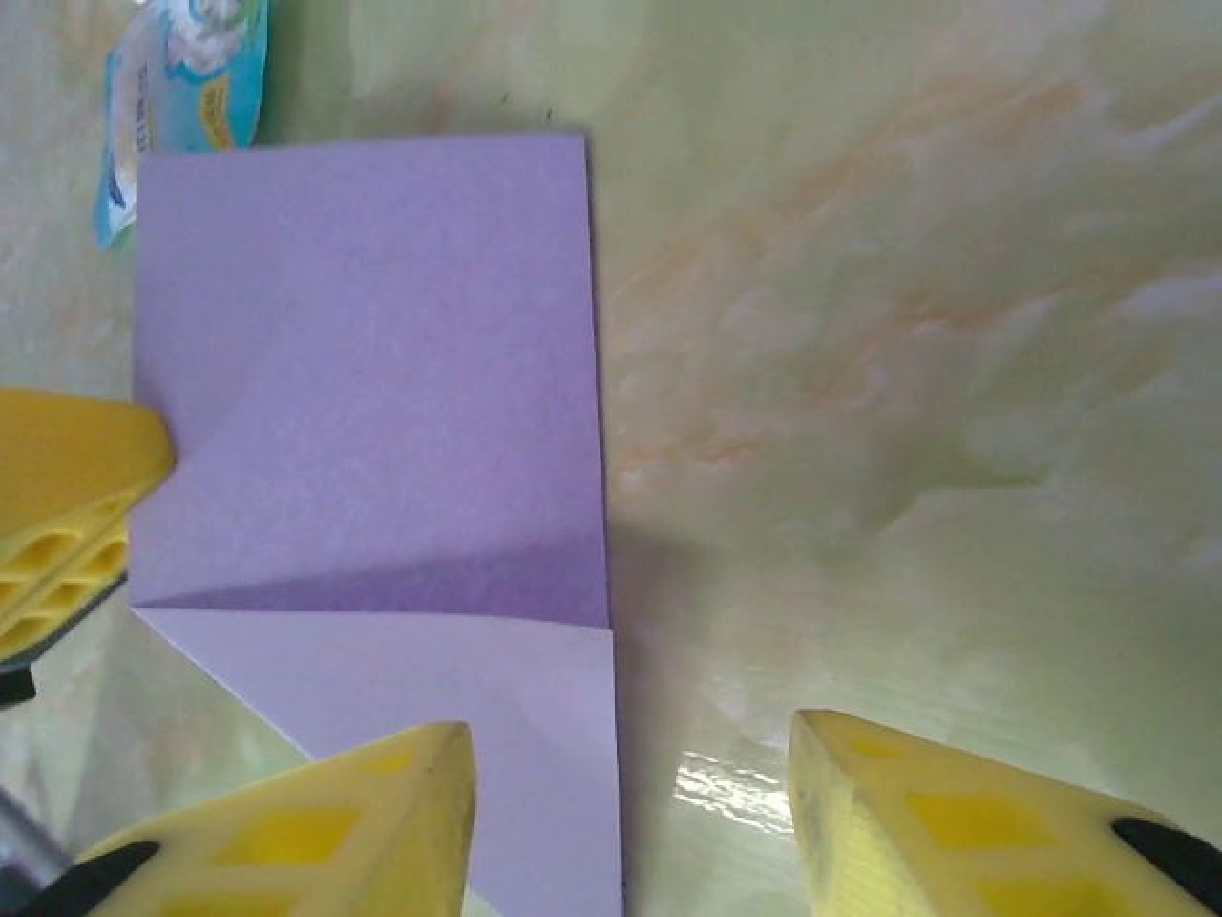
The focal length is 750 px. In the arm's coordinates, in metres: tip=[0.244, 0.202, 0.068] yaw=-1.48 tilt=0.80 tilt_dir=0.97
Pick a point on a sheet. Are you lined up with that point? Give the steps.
Sheet: at (384, 384)
Spot straight below the gripper: (819, 664)
Gap right in the image: about -0.081 m
Gap up in the image: about 0.057 m
Image right, in the arm's axes = (cos(yaw), sin(yaw)) = (cos(-1.48), sin(-1.48)) = (0.091, -0.996)
Image up, in the arm's axes = (-sin(yaw), cos(yaw)) = (0.996, 0.091)
Move = gap right * image right + gap up * image up = -0.081 * (0.091, -0.996) + 0.057 * (0.996, 0.091) = (0.049, 0.086) m
Goal = tip + move = (0.244, 0.202) + (0.049, 0.086) = (0.293, 0.288) m
Distance to move = sqrt(0.049^2 + 0.086^2) = 0.099 m
Lined up (within 0.02 m)? 0.099 >= 0.02, so no
